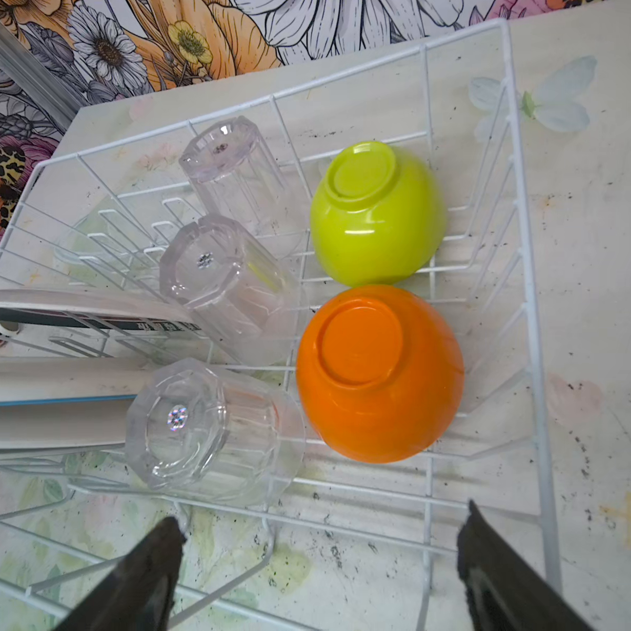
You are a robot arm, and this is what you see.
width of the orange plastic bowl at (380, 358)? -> about 9.4 cm
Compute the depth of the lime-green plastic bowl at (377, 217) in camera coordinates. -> about 23.1 cm
